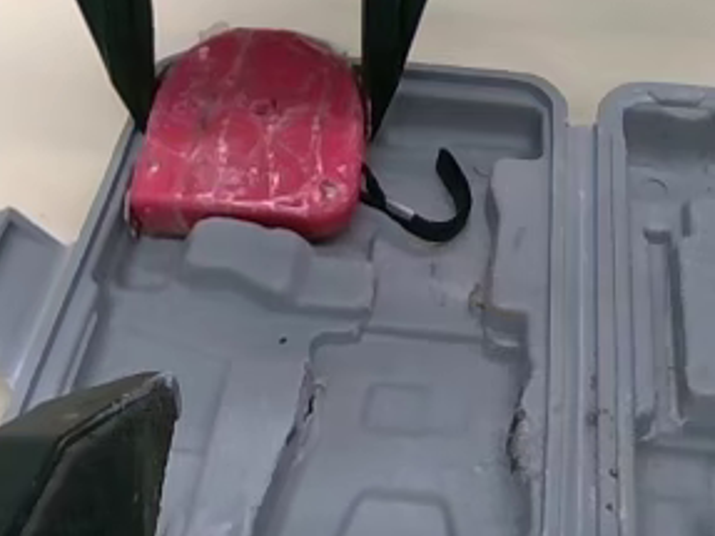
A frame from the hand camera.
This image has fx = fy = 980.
### What's the as-the-crow-flies distance from the surface at (624,143) to the surface at (173,208)?
119 mm

### What's the as-the-crow-flies distance from the surface at (168,360) to the surface at (713,43)?
204 mm

### What's the as-the-crow-flies distance from the surface at (482,417) to the surface at (397,367)?
24 mm

